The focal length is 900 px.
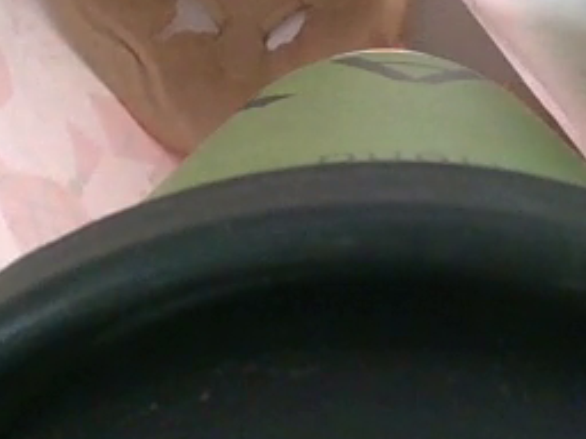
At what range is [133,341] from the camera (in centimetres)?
6.2

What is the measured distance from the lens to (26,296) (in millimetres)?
60

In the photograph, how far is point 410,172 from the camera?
0.195ft

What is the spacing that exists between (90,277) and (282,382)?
0.014 m

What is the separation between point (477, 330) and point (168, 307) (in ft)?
0.066

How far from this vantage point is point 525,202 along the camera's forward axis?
0.188 feet

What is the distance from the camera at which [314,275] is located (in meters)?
0.057

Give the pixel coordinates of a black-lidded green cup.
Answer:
(376,126)

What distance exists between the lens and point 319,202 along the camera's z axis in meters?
0.057

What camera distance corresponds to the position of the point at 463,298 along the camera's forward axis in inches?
2.29

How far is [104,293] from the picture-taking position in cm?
5.9

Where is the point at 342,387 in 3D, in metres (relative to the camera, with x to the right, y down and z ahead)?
(0.003, 0.010, 0.054)

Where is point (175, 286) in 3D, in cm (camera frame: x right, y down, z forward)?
(-0.7, 0.4, 5.8)
